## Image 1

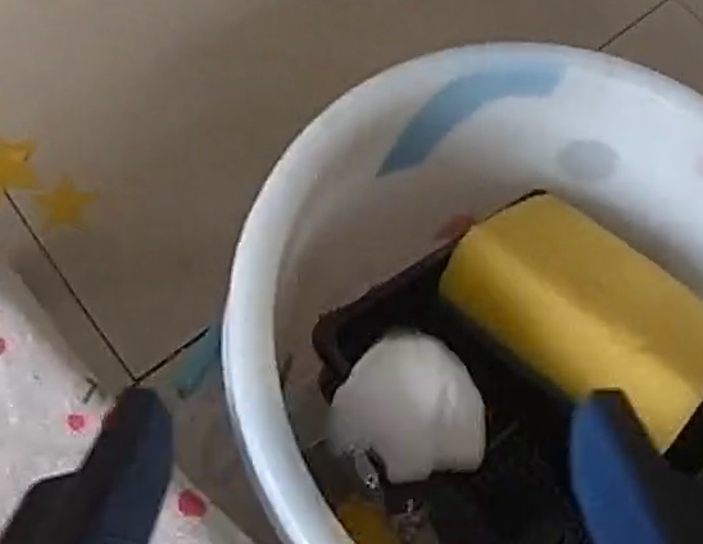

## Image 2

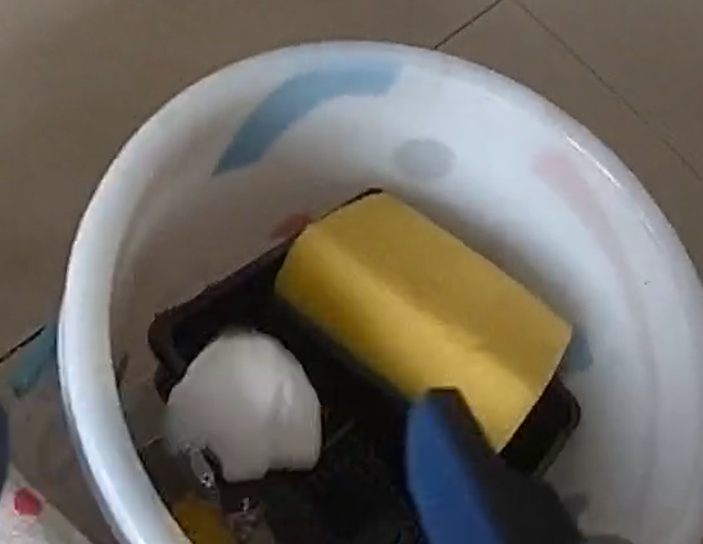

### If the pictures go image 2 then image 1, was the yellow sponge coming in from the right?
No.

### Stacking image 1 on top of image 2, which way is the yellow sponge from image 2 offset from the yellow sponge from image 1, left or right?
Left.

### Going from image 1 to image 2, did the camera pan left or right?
Right.

